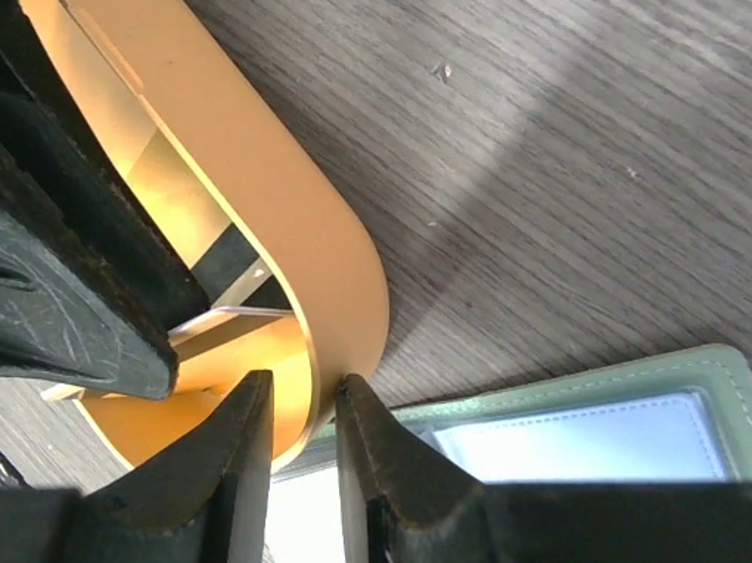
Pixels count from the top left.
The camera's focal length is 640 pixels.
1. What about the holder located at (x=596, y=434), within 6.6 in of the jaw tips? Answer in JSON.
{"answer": true}
